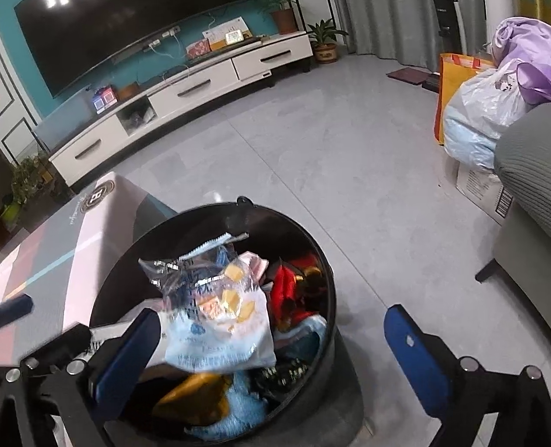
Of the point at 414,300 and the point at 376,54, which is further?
the point at 376,54

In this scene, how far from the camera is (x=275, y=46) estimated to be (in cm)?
160.0

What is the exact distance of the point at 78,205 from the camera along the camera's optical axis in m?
0.414

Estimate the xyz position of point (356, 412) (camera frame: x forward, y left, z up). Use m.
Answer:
(0.247, -0.095, -0.220)

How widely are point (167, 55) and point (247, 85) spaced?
2.139 ft

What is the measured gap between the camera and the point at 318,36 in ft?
5.962

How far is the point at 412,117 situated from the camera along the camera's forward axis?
1.076 m

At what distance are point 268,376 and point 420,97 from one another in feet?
4.981

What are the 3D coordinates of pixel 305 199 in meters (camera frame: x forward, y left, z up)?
(0.884, -0.098, 0.080)

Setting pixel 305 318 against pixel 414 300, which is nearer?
pixel 305 318

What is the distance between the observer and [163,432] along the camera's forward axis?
0.160 m

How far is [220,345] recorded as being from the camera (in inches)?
6.73

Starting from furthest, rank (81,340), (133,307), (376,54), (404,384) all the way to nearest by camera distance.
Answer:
1. (376,54)
2. (404,384)
3. (133,307)
4. (81,340)

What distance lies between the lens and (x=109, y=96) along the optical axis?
1.400 meters

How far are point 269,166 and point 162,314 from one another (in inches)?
36.15

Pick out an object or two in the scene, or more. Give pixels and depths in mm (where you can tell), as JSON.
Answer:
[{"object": "bin", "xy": [323, 255]}, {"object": "wrapper", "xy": [217, 320], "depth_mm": 190}]

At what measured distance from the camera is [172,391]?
0.191 metres

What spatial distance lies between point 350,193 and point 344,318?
1.391 ft
